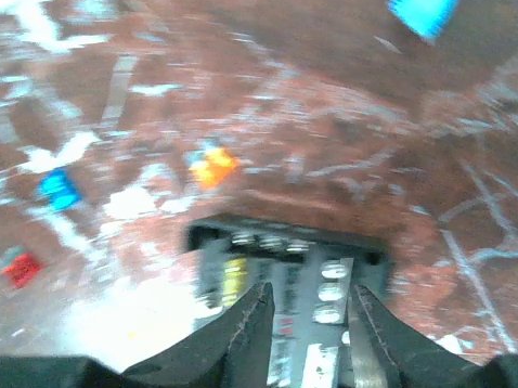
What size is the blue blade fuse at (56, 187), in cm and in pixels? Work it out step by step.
Actual size ≈ 1.9 cm
Edge pixels: (48, 175), (69, 206)
Size in pixels = √((69 − 48)² + (206 − 175)²) = 37 px
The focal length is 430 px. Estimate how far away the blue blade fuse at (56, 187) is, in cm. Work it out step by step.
Depth = focal length × actual size / size in pixels = 430 × 1.9 / 37 = 22.1 cm
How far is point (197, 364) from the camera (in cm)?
7.5
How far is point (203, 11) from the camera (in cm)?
19.0
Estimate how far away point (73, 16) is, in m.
0.20
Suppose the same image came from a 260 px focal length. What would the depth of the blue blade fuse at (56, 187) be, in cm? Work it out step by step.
Depth = focal length × actual size / size in pixels = 260 × 1.9 / 37 = 13.4 cm
